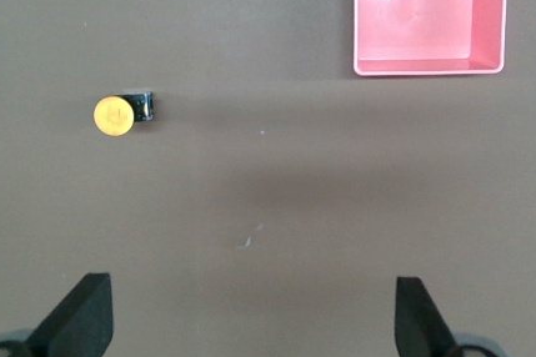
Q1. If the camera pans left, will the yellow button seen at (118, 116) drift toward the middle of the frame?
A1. yes

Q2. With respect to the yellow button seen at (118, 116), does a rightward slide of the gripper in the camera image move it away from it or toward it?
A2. away from it

